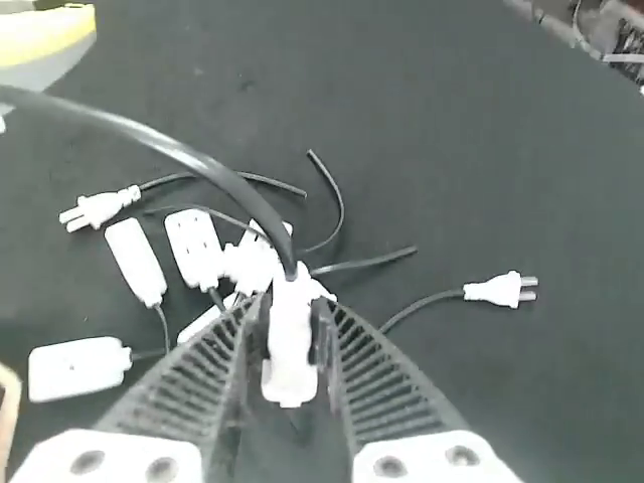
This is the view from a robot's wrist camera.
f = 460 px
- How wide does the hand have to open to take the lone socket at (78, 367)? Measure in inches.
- 1.3 in.
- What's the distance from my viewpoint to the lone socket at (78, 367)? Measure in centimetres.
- 27.8 cm.
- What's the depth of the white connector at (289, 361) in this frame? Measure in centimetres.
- 12.9 cm.
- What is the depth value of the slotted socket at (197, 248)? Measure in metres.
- 0.311 m.
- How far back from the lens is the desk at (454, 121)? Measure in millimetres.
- 382 mm.
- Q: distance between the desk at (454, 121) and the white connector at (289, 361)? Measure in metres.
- 0.310 m.
